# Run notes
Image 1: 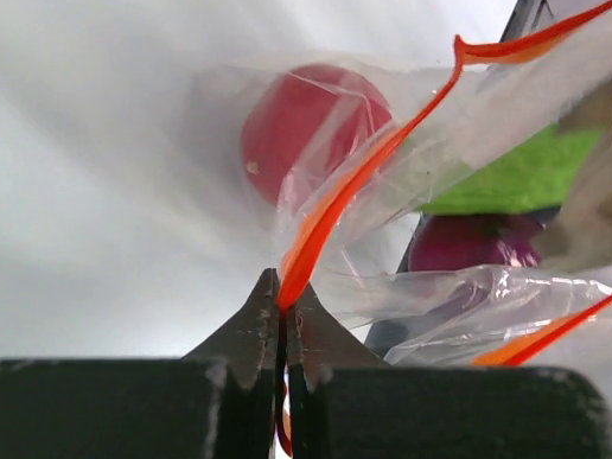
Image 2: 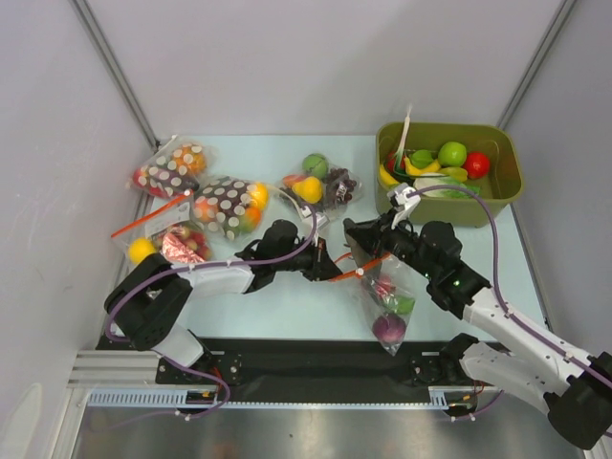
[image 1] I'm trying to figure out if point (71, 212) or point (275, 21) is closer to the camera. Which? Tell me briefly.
For point (71, 212) versus point (275, 21), closer to the camera is point (71, 212).
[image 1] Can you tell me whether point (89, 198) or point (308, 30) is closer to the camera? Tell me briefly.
Between point (89, 198) and point (308, 30), the one closer to the camera is point (89, 198).
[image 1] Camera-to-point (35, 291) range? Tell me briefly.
The distance between the lens and point (35, 291) is 18.4 centimetres.
